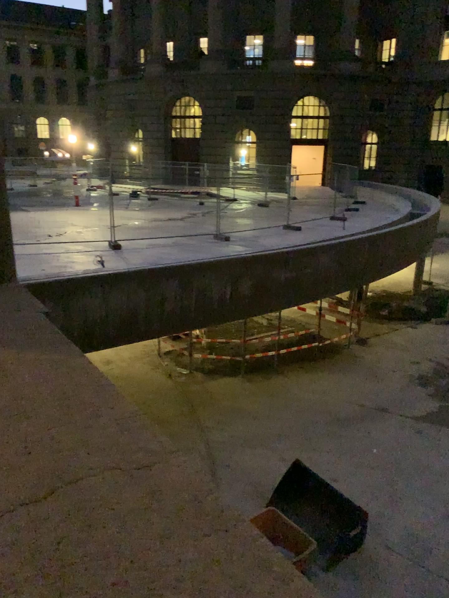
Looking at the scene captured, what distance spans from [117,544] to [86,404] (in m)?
0.38

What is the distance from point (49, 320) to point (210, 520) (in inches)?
37.7

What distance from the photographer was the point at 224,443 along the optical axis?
910mm

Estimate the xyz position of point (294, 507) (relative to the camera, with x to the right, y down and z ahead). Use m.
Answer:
(0.10, 0.30, 0.70)

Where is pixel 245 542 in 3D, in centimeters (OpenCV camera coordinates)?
(3, 32, 64)

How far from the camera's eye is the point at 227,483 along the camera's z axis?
77 centimetres

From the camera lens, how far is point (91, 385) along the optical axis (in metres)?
1.05

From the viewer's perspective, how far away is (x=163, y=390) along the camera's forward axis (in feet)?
3.66

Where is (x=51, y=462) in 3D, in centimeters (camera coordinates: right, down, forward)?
(-27, 27, 78)

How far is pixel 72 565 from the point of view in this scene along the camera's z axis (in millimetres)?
598

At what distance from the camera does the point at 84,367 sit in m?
1.14

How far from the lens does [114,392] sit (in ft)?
3.39

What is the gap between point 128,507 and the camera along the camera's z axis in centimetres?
69

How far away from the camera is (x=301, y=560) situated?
63 centimetres
